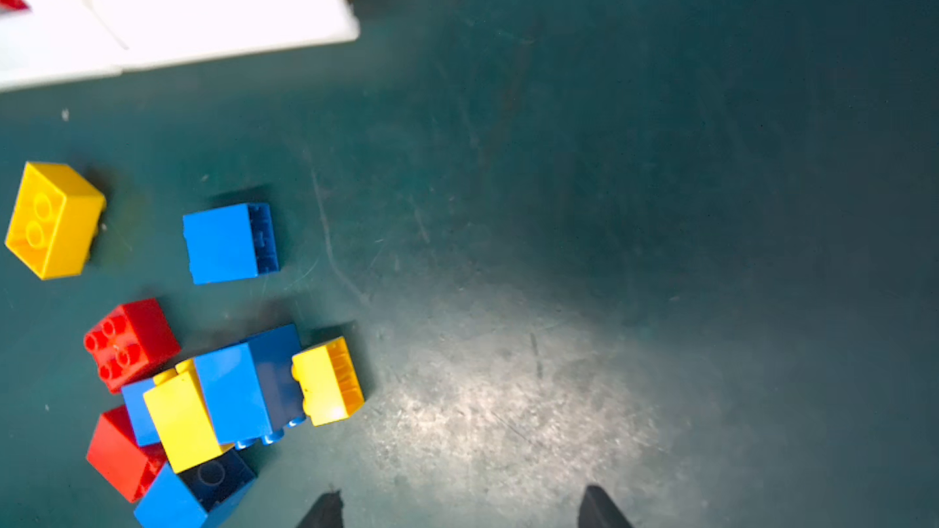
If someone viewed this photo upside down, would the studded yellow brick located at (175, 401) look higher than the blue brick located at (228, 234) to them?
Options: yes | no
yes

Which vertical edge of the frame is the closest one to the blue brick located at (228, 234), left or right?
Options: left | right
left

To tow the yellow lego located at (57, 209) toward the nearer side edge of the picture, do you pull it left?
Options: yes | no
yes

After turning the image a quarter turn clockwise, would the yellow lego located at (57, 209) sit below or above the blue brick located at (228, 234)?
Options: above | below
above

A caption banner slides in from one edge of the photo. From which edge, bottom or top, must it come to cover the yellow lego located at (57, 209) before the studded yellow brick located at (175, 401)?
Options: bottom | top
top

